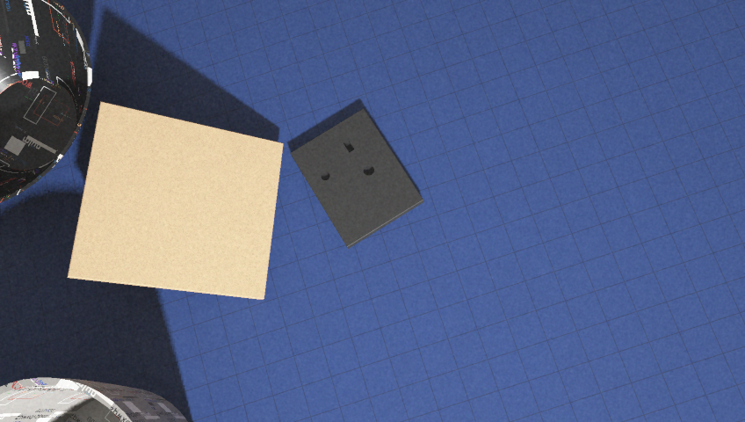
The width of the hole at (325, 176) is 0.7 centimetres.
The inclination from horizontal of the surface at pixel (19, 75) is 54 degrees.
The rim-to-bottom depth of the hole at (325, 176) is 0.3 centimetres.
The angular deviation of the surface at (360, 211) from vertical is 90 degrees.
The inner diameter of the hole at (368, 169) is 0.9 centimetres.
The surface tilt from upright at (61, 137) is 90 degrees.
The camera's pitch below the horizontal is 77 degrees.
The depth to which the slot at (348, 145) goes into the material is 0.5 centimetres.
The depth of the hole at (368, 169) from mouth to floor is 0.4 centimetres.
